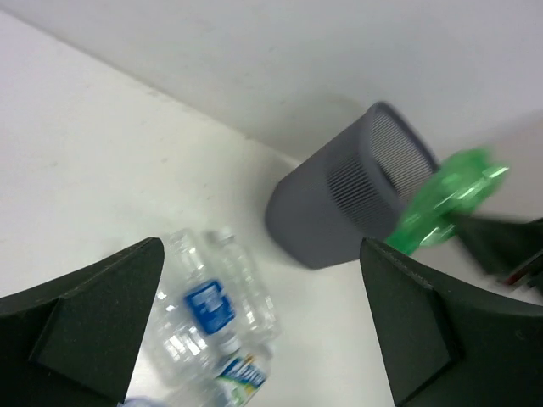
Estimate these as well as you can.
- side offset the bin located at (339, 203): Right: 0.12 meters
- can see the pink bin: No
